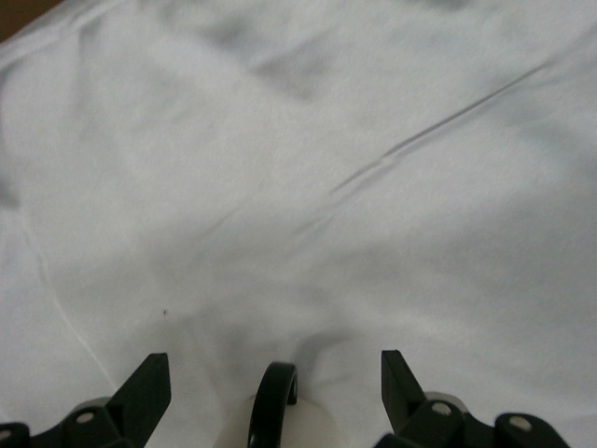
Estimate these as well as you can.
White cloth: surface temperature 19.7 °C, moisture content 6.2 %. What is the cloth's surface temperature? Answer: The white cloth's surface temperature is 19.7 °C.
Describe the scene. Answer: A white, slightly wrinkled cloth-like surface fills most of the view, with a small brown area at the top left corner. Black gripper parts show at the bottom left and right, with a curved black piece and a pale rounded shape between them.
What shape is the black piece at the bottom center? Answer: A curved, arch-like band
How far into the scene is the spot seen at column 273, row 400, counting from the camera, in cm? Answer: Roughly 17 centimetres from the viewpoint.
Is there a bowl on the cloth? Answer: No, there is no bowl in view.
